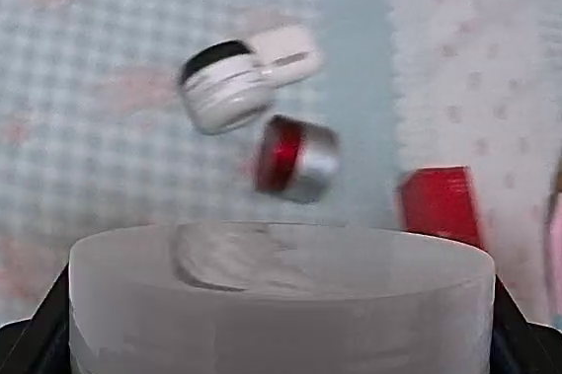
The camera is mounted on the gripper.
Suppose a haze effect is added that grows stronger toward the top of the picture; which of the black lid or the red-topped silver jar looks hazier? the black lid
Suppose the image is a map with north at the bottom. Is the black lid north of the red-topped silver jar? no
